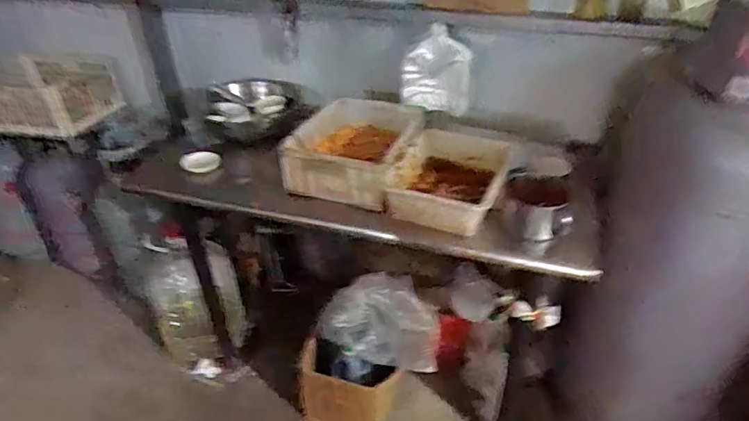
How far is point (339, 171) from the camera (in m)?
1.187
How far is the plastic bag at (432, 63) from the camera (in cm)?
131.8
